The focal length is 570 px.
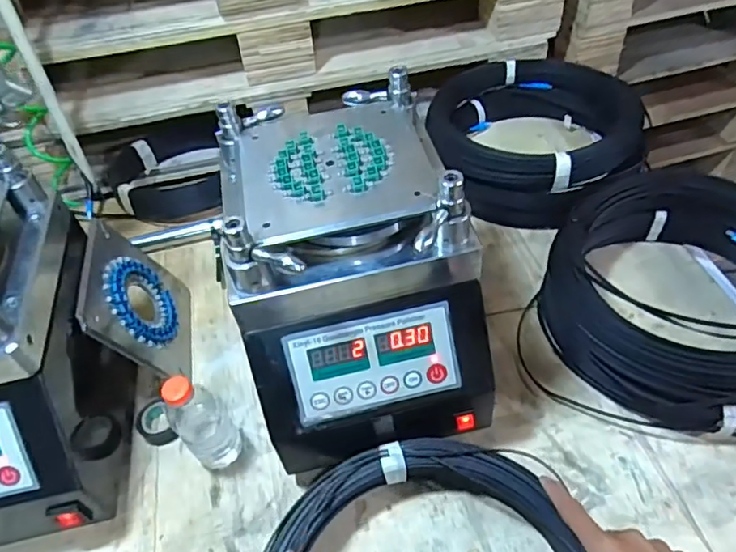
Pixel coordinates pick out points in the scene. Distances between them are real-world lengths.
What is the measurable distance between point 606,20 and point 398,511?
90.5cm

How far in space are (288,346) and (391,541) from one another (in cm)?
22.4

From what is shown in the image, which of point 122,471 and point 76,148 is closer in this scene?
point 122,471

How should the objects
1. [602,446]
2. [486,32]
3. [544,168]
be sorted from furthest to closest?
[486,32] > [544,168] > [602,446]

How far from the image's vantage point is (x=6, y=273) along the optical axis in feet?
1.681

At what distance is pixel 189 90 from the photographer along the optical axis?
972 mm

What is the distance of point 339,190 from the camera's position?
1.624 feet

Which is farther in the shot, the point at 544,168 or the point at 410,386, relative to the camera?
the point at 544,168

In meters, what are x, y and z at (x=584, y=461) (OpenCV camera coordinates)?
(0.224, 0.193, 0.591)

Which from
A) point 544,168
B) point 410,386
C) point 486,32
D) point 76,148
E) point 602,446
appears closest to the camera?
point 410,386

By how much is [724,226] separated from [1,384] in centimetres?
79.4

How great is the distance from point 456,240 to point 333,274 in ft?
0.355

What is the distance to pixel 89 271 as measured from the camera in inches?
24.71

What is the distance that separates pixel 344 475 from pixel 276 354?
13.7 cm

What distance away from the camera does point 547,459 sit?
595 mm

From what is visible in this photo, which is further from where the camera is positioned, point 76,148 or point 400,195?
point 76,148

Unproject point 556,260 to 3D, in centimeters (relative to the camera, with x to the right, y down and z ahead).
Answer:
(21.7, -1.8, 65.5)

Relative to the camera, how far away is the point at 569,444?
60.3cm

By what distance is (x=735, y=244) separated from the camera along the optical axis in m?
0.707

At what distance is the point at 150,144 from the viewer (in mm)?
1025

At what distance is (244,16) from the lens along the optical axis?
34.61 inches

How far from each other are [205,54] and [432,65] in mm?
424

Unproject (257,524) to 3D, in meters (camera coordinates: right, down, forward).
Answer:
(-0.112, 0.254, 0.582)
